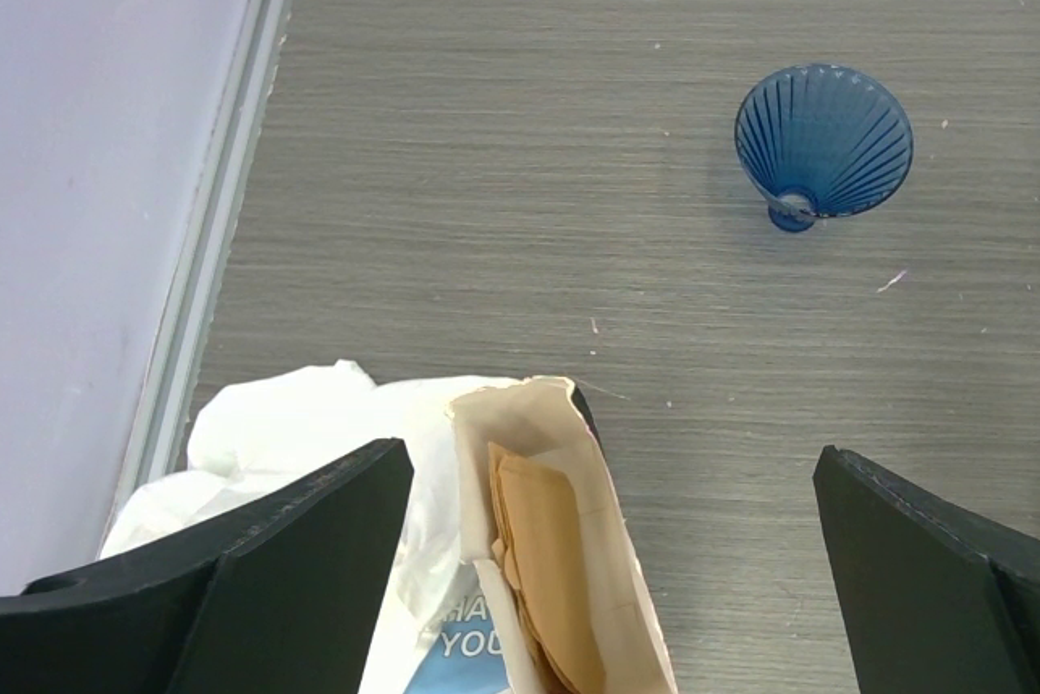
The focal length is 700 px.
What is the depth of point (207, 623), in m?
0.08
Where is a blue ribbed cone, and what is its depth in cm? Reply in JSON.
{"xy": [822, 123], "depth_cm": 39.5}
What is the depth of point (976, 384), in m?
0.41
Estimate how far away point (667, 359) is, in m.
0.42
